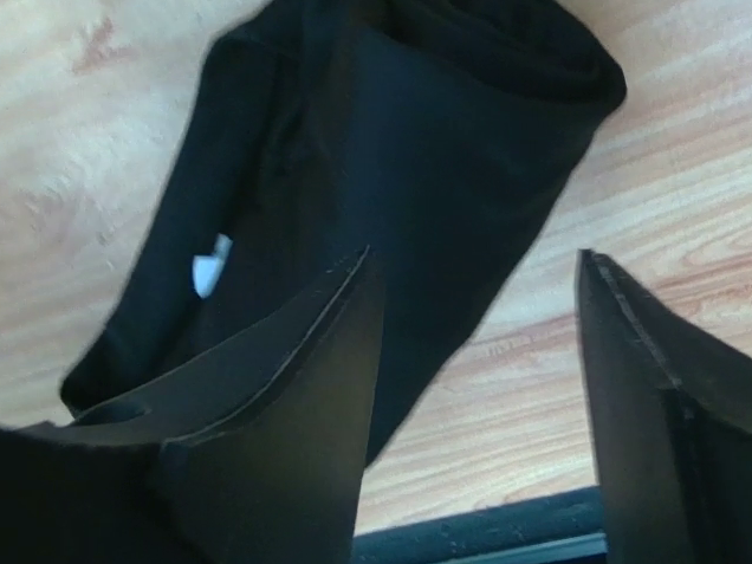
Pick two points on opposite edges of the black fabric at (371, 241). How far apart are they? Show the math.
Physical span ≈ 11.0 cm
Opposite edges: (190, 125), (483, 313)
Span in pixels = sqrt((483 - 190)^2 + (313 - 125)^2) = 348 px
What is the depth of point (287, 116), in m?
0.234
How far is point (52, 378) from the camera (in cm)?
29.5
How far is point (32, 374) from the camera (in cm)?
29.6
